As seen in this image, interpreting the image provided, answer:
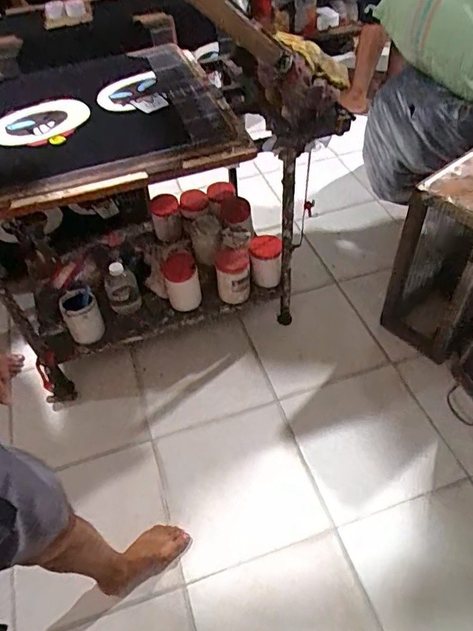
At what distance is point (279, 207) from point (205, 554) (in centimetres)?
144.8

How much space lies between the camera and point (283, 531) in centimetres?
123.1

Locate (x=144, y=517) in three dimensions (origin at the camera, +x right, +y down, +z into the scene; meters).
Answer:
(-0.244, 0.538, 1.261)

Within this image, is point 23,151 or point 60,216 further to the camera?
point 60,216

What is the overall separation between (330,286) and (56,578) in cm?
129.4

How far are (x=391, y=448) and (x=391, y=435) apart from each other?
0.131ft

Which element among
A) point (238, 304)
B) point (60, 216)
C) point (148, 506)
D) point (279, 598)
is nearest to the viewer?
point (279, 598)

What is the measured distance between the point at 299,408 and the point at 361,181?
4.291 feet

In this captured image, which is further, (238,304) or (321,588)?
(238,304)

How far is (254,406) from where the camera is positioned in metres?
1.468

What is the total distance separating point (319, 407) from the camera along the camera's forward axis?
1.441m

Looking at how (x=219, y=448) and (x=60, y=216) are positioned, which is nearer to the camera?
(x=219, y=448)

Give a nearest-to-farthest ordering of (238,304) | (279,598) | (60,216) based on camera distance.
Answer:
1. (279,598)
2. (238,304)
3. (60,216)

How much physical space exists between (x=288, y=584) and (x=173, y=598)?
0.926ft

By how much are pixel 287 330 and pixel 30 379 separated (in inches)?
36.85

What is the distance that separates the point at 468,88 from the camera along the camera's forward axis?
1.395 metres

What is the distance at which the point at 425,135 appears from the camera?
170.8 centimetres

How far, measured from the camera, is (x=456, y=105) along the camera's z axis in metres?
1.516

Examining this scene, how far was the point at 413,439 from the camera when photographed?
1.386 meters

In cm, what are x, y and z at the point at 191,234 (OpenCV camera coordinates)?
(-15.7, -28.0, 164.3)

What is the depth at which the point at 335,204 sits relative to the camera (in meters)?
2.361

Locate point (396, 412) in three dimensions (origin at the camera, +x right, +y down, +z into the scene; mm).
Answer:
(481, 293, 1429)

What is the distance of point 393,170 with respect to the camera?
1.987 meters
